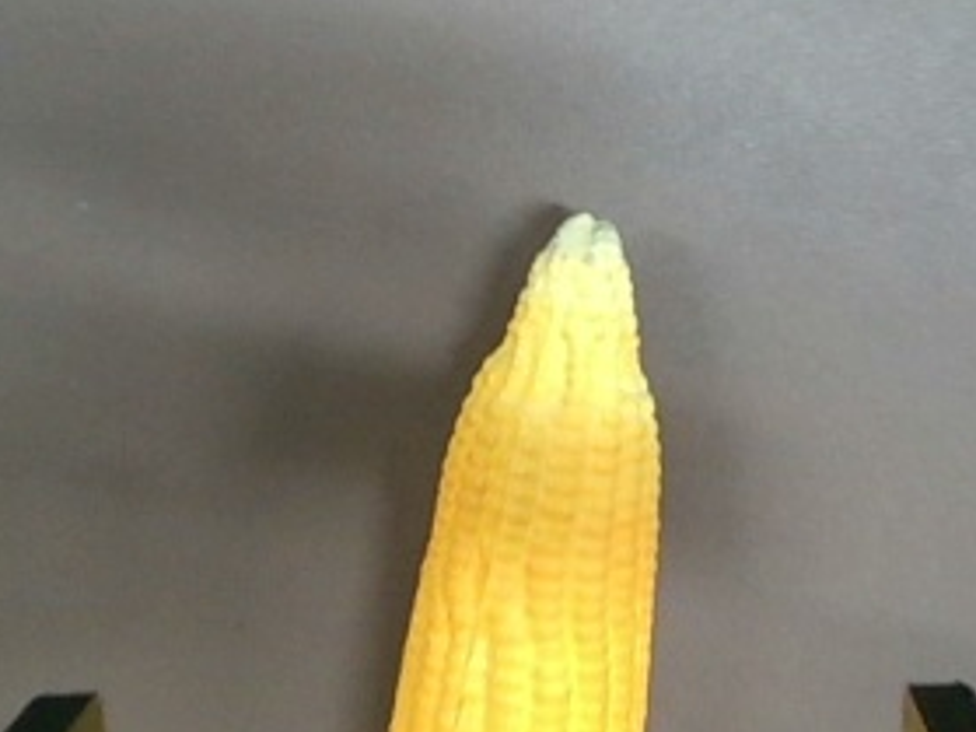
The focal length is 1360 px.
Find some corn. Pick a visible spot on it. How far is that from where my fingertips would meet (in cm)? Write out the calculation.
Where the fingertips would meet: at (510, 705), depth ~ 16.4 cm
Corn: at (515, 730), depth ~ 23.2 cm
Ahead = object depth - fingertip depth = 23.2 - 16.4 = 6.8 cm
Right of the fingertips ~ -0.4 cm
Down from the fingertips ~ 2.9 cm
Total distance = sqrt(ahead**2 + right**2 + down**2) = sqrt(6.8**2 + (-0.4)**2 + 2.9**2) = 7.4 cm
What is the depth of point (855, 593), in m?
0.281
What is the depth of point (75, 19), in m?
0.262
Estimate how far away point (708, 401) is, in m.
0.275
